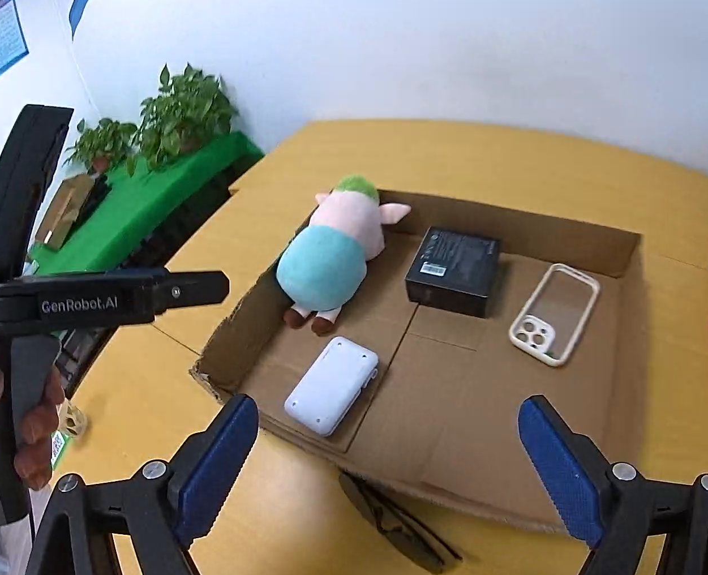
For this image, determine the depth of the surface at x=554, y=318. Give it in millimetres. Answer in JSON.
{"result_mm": 361}
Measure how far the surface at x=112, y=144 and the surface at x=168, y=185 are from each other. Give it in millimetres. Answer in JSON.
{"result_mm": 903}
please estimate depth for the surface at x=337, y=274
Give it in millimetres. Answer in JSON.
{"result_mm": 405}
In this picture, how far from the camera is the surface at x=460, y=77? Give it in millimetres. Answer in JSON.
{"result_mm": 682}
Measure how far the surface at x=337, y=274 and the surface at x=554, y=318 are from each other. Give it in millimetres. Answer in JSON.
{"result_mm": 262}
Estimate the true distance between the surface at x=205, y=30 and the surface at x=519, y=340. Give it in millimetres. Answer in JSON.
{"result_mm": 1229}
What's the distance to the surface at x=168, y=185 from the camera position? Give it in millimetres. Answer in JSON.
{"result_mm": 979}
